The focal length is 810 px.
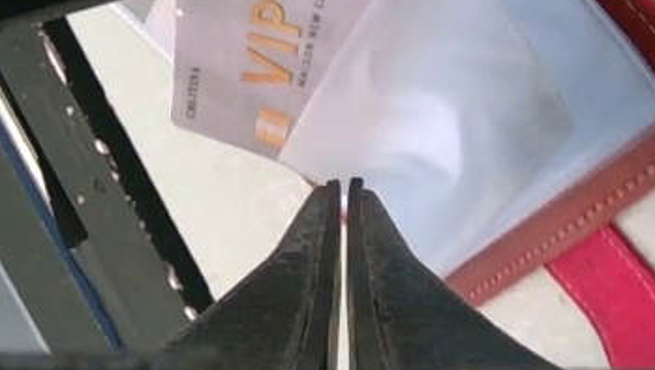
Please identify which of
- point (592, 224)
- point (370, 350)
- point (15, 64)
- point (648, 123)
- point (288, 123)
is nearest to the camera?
point (370, 350)

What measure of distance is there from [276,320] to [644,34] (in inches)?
3.85

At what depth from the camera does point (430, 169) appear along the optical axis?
182 millimetres

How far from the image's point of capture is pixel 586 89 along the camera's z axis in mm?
152

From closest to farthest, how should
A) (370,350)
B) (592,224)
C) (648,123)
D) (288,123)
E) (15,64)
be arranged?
(370,350) < (648,123) < (592,224) < (288,123) < (15,64)

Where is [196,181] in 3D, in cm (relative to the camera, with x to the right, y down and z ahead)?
(-4.2, -0.2, 26.3)

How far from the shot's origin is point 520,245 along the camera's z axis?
18.6 cm

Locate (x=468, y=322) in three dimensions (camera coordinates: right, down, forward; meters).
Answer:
(0.015, 0.014, 0.088)

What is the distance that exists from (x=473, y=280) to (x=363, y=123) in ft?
0.156

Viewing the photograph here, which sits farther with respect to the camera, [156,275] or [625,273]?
[156,275]

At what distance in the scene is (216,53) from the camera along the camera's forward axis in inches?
7.68

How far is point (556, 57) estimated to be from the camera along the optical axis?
15.3cm

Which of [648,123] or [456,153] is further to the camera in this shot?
[456,153]

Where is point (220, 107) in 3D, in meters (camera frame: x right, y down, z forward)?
(-0.027, -0.020, 0.206)

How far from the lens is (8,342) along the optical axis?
0.408 m

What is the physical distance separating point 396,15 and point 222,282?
137mm

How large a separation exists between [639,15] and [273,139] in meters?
0.097

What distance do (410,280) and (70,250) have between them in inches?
10.10

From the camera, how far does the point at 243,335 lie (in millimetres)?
83

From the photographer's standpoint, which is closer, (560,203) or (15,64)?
(560,203)

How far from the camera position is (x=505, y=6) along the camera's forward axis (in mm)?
155

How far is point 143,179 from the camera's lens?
0.922ft

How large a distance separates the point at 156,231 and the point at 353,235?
0.184 metres
